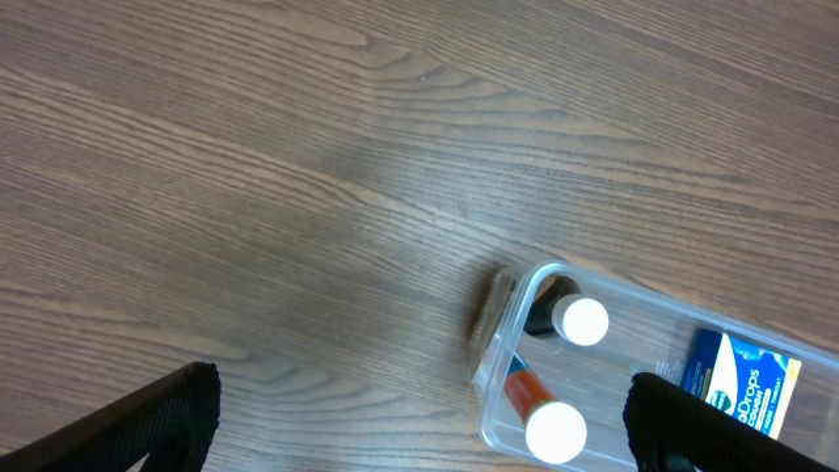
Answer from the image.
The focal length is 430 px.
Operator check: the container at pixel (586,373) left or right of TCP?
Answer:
right
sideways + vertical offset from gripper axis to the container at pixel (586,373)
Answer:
15.0 cm right, 20.7 cm down
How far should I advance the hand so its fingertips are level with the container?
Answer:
22.1 cm
